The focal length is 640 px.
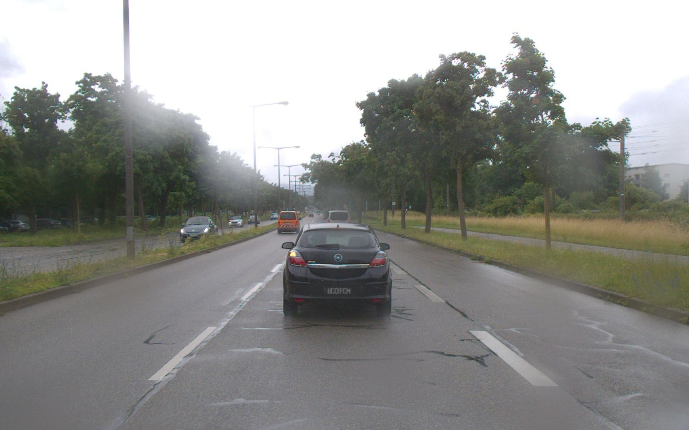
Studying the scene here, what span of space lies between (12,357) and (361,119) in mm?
40271

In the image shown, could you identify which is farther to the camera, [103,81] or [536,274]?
[103,81]

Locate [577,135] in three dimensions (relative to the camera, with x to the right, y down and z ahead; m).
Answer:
(7.58, -2.45, 20.63)

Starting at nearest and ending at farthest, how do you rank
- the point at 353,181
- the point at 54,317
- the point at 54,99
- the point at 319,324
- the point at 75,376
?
the point at 75,376 < the point at 319,324 < the point at 54,317 < the point at 54,99 < the point at 353,181

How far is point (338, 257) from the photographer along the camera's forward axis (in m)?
8.89

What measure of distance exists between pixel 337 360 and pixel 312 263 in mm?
1319

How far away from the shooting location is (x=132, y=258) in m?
18.3

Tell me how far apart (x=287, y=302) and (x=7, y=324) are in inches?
157

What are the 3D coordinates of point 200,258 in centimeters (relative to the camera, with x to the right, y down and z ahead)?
(-521, 151, 2329)

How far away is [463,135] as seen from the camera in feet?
103

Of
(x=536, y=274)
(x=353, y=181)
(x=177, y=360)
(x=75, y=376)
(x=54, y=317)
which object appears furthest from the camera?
(x=353, y=181)

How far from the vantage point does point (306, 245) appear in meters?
9.00

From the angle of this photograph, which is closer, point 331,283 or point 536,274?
point 331,283

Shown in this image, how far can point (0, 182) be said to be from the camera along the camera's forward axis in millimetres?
51831

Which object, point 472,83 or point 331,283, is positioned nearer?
point 331,283

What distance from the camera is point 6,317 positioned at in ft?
32.2

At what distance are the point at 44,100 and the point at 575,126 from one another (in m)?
54.1

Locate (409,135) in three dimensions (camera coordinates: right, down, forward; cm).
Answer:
(464, -534, 4526)

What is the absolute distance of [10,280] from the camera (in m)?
10.5

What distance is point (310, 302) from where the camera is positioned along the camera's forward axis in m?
8.95

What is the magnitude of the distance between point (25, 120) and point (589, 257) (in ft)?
200

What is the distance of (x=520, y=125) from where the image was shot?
20.3 metres

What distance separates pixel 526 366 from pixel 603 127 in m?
14.5
